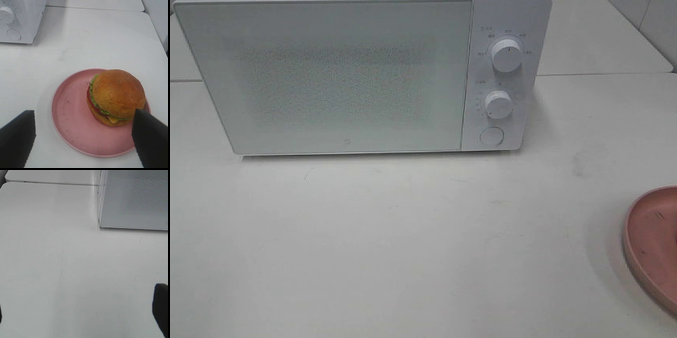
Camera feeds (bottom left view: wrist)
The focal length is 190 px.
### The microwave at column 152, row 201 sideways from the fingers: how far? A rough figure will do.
18cm to the right

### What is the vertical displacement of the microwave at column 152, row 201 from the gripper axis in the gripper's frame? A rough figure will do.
3cm up

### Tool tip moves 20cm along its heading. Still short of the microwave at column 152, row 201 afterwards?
yes

